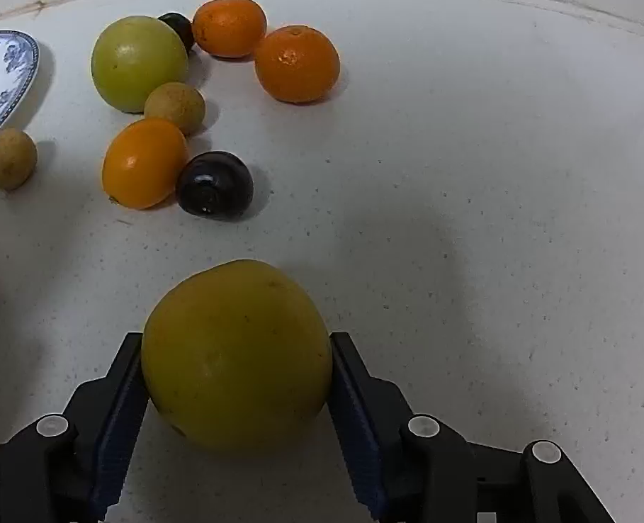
| line length the point at column 388, row 517 to the plate @ column 17, row 64 | 30 centimeters |
| estimated depth of the point at column 599, row 229 | 18 centimeters |
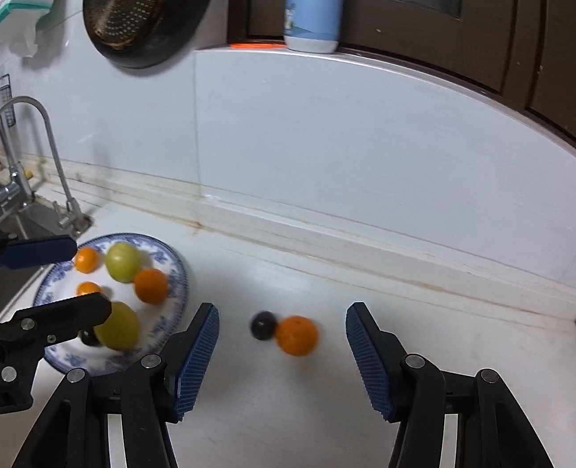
| line length the plate @ column 175, row 284 to the point at column 292, row 437 | 21 centimeters |
| estimated depth of the plate @ column 175, row 284 | 29 centimeters |
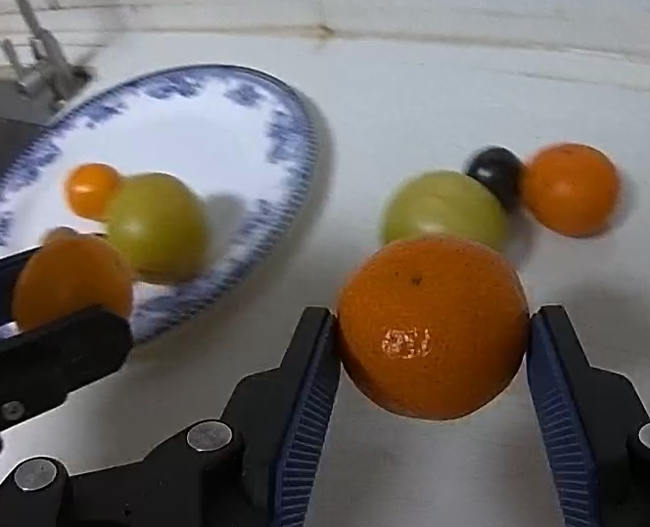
| line length the point at column 500, row 388 to the point at column 460, row 381 | 1 centimeter |
| estimated depth of the point at column 500, row 388 | 11 centimeters |
